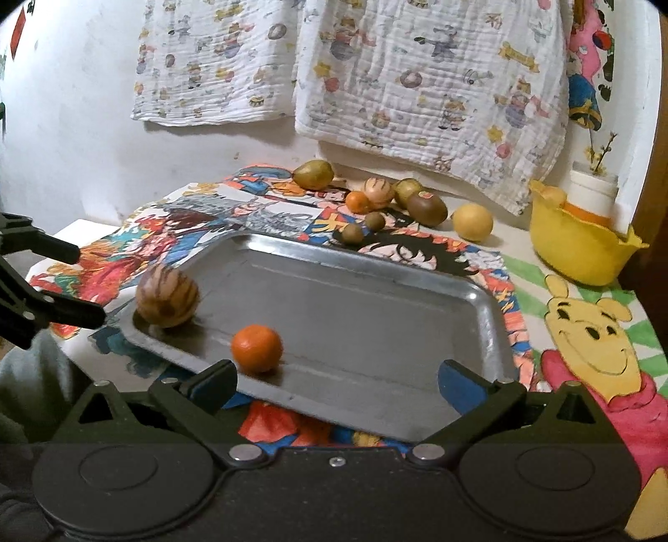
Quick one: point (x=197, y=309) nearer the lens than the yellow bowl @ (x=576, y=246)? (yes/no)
yes
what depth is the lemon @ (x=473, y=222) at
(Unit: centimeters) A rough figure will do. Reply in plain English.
In this image, the depth of the lemon @ (x=473, y=222) is roughly 41 centimeters.
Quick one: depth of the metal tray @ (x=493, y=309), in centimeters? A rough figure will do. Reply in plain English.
Measured from the camera, the metal tray @ (x=493, y=309) is 27 centimeters away.
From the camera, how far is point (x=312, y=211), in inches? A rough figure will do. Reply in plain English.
The estimated depth of point (x=312, y=211) from the camera is 18 inches.
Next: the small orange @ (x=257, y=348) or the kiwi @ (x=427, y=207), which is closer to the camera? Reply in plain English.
Comparing the small orange @ (x=257, y=348) with the kiwi @ (x=427, y=207), the nearer to the camera is the small orange.
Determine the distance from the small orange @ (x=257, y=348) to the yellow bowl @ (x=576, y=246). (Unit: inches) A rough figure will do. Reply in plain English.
distance from the small orange @ (x=257, y=348) to the yellow bowl @ (x=576, y=246) is roughly 16 inches
